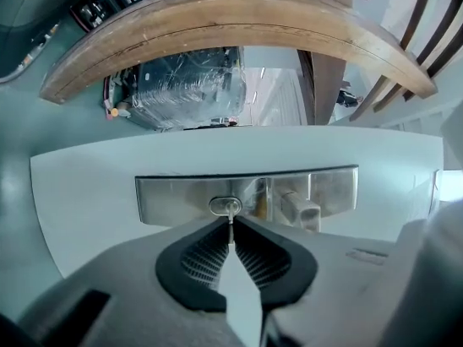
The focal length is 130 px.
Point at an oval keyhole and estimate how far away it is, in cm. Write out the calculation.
Pixel: (216, 205)
Edge pixels: (209, 206), (242, 206)
Apparent size = 242 - 209 = 33 px
Real size ≈ 3.7 cm
Depth = focal length × real size / apparent size = 130 × 3.7 / 33 = 14.6 cm
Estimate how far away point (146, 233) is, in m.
0.144
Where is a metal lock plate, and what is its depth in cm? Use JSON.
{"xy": [325, 192], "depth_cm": 12.7}
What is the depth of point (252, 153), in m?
0.137
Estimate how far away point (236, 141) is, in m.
0.138
